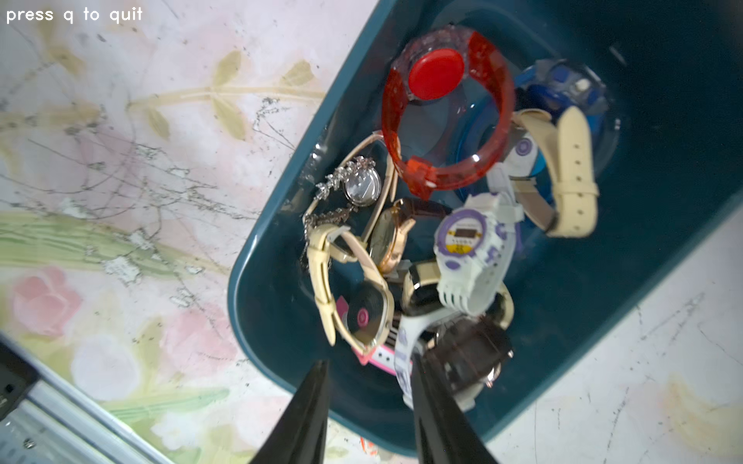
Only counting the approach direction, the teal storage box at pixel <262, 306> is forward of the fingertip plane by fifty-three millimetres.
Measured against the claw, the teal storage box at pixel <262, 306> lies left.
